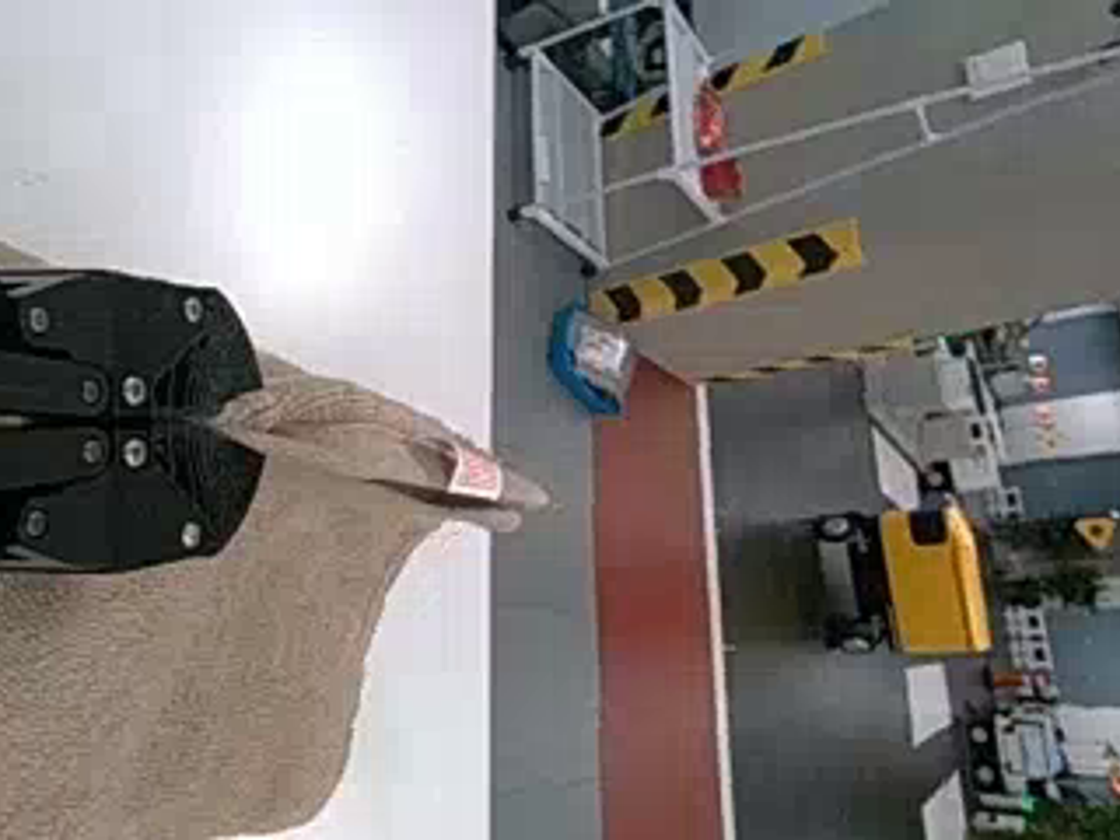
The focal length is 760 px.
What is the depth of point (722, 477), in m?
3.148
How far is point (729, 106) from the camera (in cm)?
227.0
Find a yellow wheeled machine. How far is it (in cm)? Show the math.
Pixel: (901, 558)
Opposite edges: (896, 514), (910, 653)
Size in pixels = √((910 - 896)² + (653 - 514)²) = 140 px
Real size ≈ 69.9 cm
Distance from the camera = focal length × real size / size in pixels = 760 × 69.9 / 140 = 379.5 cm
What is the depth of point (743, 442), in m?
3.424
